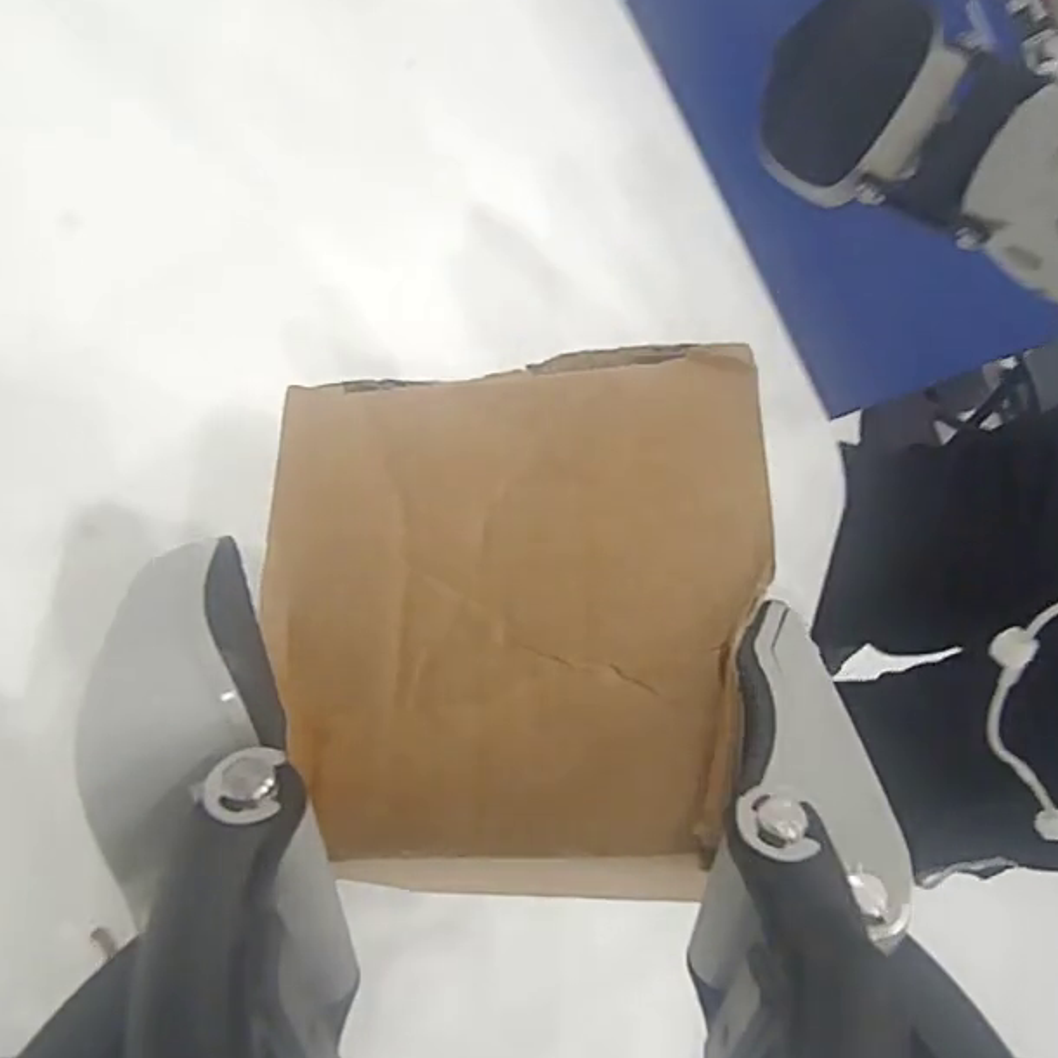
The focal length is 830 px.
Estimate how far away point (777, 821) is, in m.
0.089
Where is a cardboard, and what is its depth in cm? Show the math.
Position in the image: (512, 585)
Edges: (264, 621), (746, 621)
Size in the image = 746 - 264 = 482 px
Actual size ≈ 7.3 cm
Distance = focal length × actual size / size in the image = 830 × 7.3 / 482 = 12.6 cm
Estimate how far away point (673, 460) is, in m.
0.129
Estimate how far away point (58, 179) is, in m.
0.196
